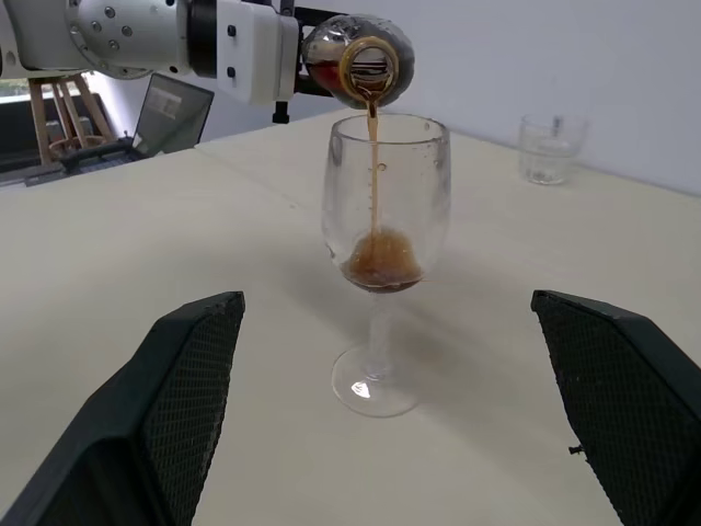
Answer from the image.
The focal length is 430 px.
- z offset point [272, 15] from point [192, 457]: 0.14 m
- the bottle seen at [358, 57] distance from viewpoint: 0.22 m
- estimated depth of point [353, 76]: 0.23 m
- estimated 3D distance, point [338, 129] to the bottle seen at [358, 57]: 0.04 m
- point [351, 397]–point [272, 15] distance: 0.23 m
- point [338, 129] range from camera: 0.22 m
